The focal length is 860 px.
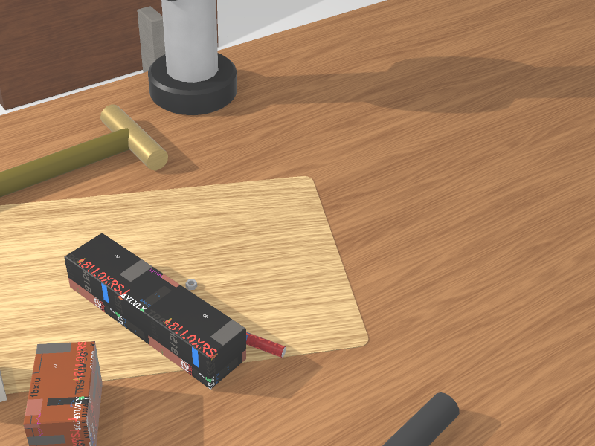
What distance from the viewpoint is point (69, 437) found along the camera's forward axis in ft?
2.129

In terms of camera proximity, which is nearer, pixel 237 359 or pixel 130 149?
pixel 237 359

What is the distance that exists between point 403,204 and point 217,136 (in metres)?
0.241

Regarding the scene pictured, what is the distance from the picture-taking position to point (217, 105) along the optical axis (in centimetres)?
105.1

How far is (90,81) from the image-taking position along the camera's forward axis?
9.182ft

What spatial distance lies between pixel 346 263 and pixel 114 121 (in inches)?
13.09

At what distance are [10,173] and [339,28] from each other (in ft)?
1.759

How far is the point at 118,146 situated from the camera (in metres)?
0.967

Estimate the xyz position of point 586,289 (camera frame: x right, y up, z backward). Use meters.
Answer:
(0.282, -0.065, -0.841)

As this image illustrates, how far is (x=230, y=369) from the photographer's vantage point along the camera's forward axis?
0.744 m

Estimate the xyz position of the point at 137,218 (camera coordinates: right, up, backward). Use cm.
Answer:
(-16.6, 0.5, -89.9)

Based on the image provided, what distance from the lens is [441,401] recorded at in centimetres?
70.0

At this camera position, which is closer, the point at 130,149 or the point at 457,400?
the point at 457,400

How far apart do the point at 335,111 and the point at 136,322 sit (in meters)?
0.425

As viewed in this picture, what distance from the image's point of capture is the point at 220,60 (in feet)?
3.558

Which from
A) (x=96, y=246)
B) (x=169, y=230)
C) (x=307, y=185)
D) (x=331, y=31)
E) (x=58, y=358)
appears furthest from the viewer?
(x=331, y=31)

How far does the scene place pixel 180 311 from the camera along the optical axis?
0.744 metres
